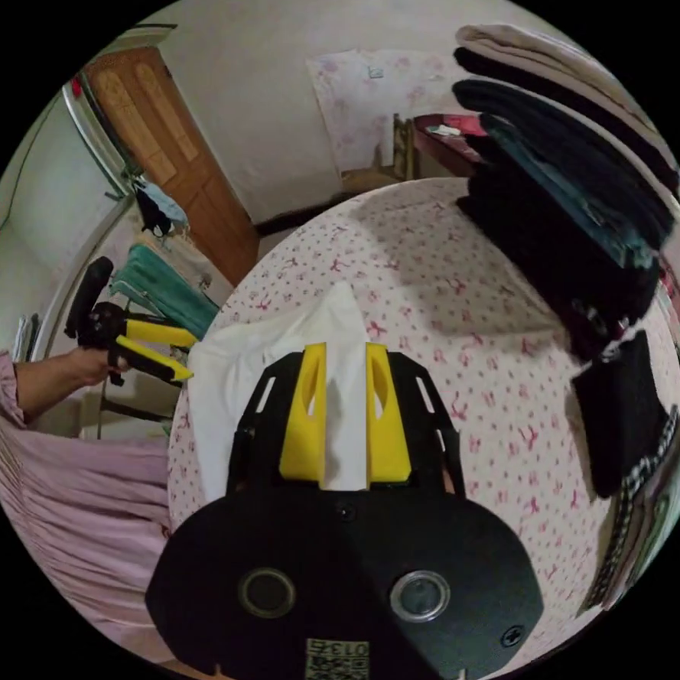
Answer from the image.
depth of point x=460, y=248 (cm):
37
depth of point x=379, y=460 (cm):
6
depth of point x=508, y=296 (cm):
31
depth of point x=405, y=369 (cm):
10
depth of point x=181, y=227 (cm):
72
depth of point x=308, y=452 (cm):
6
